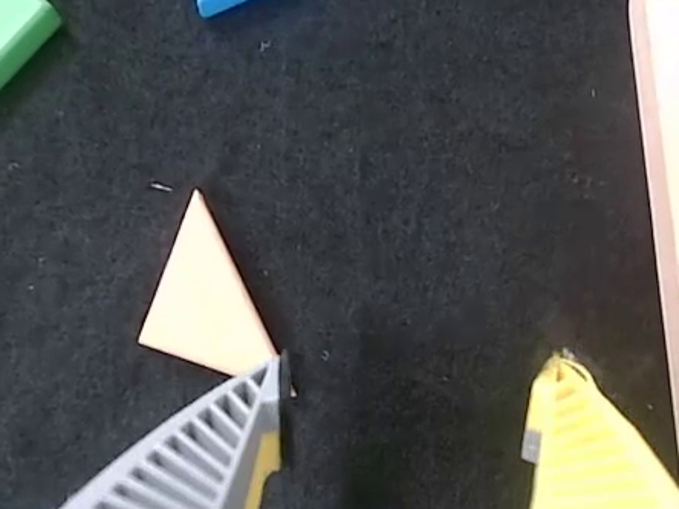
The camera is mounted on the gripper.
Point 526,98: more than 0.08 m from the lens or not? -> Yep.
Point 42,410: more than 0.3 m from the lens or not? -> Nope.
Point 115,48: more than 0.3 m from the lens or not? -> Nope.
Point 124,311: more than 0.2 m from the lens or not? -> Nope.
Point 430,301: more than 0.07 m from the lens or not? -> Yep.
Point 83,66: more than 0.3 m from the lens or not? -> Nope.
